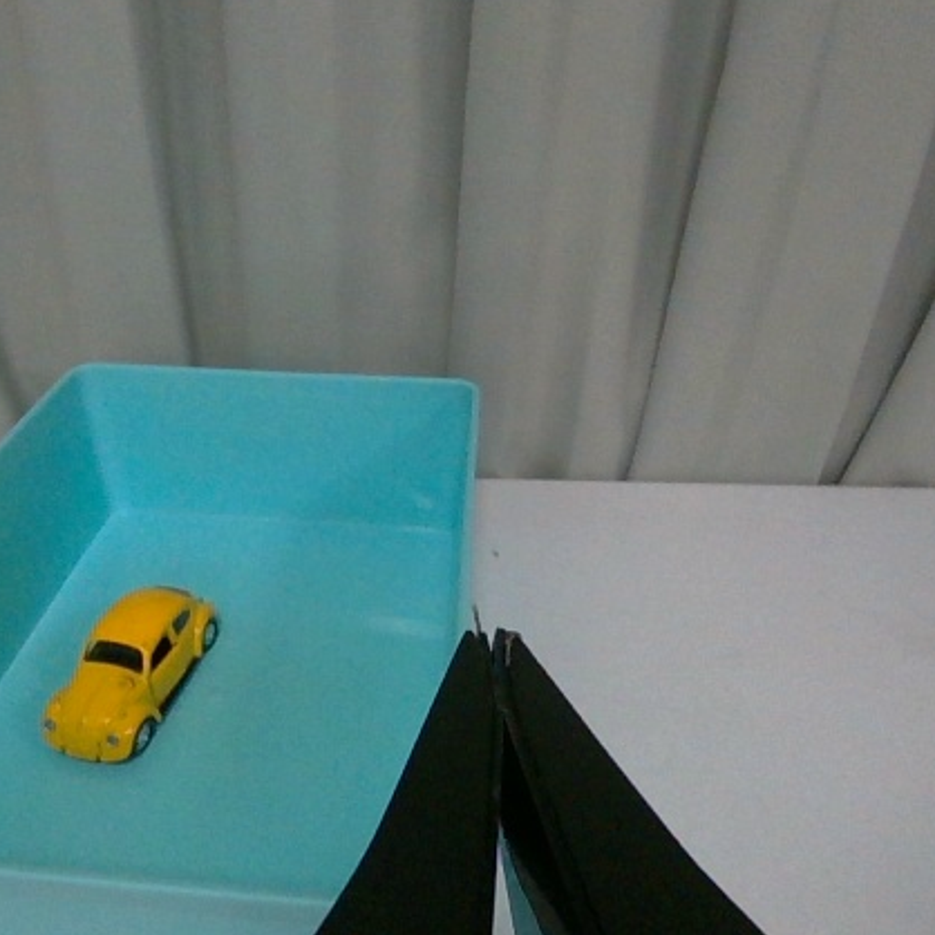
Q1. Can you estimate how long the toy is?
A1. 87 mm

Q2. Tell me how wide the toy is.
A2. 46 mm

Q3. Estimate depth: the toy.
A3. 411 mm

